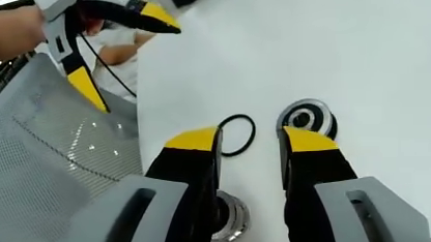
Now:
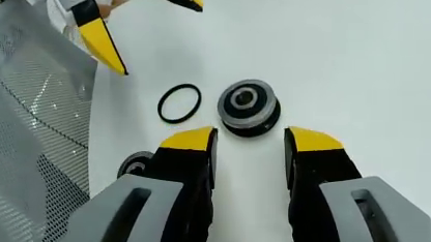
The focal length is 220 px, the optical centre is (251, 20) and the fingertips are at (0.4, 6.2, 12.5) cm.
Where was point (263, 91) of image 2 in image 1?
[319, 110]
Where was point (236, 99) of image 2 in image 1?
[294, 122]
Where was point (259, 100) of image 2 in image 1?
[316, 120]
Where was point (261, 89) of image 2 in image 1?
[317, 108]
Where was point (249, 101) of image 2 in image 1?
[306, 123]
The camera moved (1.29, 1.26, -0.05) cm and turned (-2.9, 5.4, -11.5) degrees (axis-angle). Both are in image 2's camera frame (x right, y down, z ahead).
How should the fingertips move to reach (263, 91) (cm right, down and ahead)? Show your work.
Match in image 1: (319, 110)
Lens distortion: too large to triangulate
Estimated depth ≈ 14.9 cm
Right of the camera ≈ 0.9 cm
Down from the camera ≈ 5.0 cm
Offset = (right, down, depth) - fingertips = (0.9, 5.0, 14.9) - (0.4, 6.2, 12.5) = (0.5, -1.2, 2.4) cm
Would closing now pinch that exact spot? no
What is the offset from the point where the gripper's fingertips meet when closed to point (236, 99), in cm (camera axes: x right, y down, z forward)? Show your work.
Match in image 1: (294, 122)
Lens distortion: too large to triangulate
Estimated depth ≈ 14.7 cm
Right of the camera ≈ -1.0 cm
Down from the camera ≈ 5.6 cm
Offset = (right, down, depth) - fingertips = (-1.0, 5.6, 14.7) - (0.4, 6.2, 12.5) = (-1.4, -0.6, 2.2) cm
Would closing now pinch that exact spot? no
